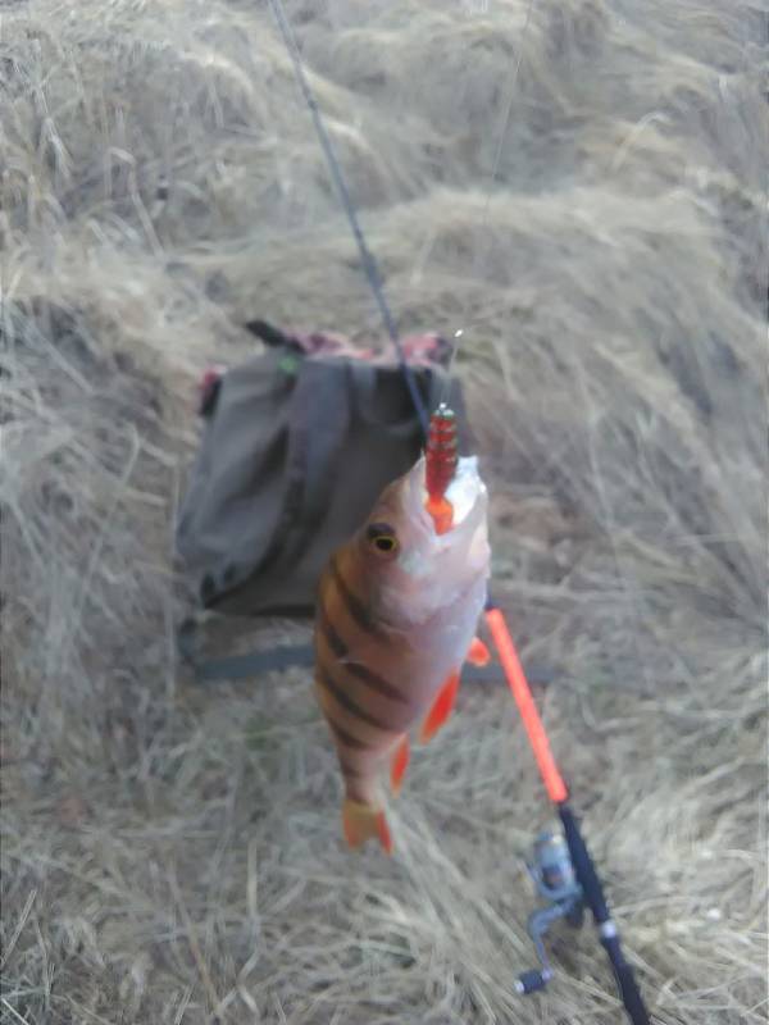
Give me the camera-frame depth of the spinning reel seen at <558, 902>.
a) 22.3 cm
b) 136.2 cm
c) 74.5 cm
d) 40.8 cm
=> b
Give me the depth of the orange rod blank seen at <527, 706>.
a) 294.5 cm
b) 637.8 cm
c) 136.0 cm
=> c
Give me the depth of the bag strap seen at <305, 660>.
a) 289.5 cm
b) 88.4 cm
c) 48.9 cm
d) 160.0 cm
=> d
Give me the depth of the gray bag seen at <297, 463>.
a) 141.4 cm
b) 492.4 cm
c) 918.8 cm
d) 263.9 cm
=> a
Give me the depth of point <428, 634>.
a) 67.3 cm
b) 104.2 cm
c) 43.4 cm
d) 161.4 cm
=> b
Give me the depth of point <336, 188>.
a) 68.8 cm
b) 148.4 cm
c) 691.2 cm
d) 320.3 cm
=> b
